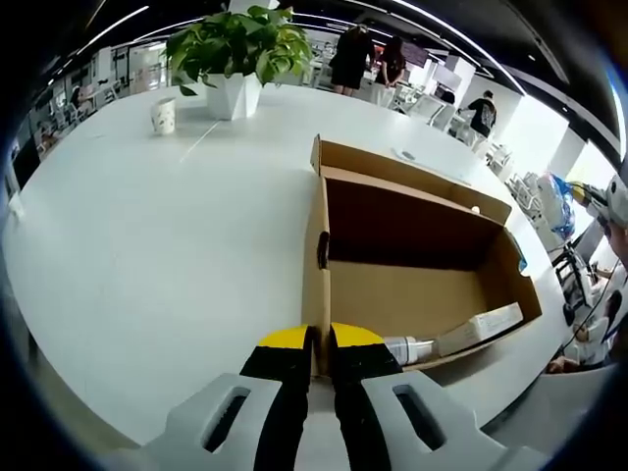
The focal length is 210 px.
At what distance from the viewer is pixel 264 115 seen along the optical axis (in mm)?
484

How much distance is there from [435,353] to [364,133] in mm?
541

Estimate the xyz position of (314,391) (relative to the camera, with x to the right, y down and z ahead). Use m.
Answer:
(-0.006, 0.138, 0.143)

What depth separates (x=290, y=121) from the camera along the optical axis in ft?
1.579

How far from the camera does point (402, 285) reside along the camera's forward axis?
9.04 inches

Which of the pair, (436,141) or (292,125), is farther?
(436,141)

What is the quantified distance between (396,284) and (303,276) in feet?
0.362

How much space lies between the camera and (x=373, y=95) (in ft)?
7.620

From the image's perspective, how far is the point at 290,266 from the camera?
0.220 meters

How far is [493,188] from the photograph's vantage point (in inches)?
23.41

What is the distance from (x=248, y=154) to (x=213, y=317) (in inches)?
11.23

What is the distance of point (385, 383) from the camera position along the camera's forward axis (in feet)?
0.182

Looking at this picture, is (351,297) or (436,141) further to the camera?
(436,141)

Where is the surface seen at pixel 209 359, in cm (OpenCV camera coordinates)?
(-9.9, 11.2, 13.8)

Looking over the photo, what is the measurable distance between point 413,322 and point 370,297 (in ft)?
0.197

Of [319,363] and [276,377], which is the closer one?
[276,377]

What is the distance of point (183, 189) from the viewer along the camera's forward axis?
255 millimetres

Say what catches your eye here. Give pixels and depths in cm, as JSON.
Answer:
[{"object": "white table", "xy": [147, 245], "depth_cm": 18.7}, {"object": "open shoe box", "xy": [412, 285], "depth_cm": 23.2}, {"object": "white tube", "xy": [400, 349], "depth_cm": 15.2}]
